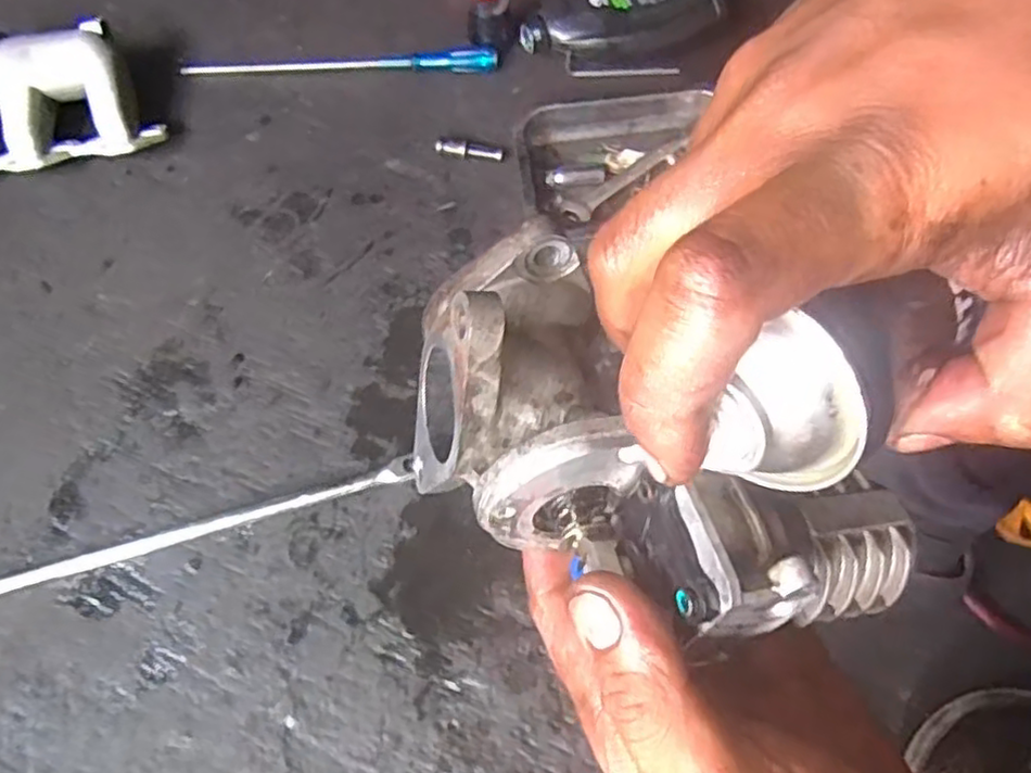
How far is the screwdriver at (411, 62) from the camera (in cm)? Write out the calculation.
Opposite edges: (180, 68), (500, 62)
Actual size across the view ~ 39.2 cm
Apparent size = sqrt((500 - 180)**2 + (68 - 62)**2) = 320 px
Focal length ~ 730 px
Distance = focal length * actual size / apparent size = 730 * 39.2 / 320 = 89.4 cm
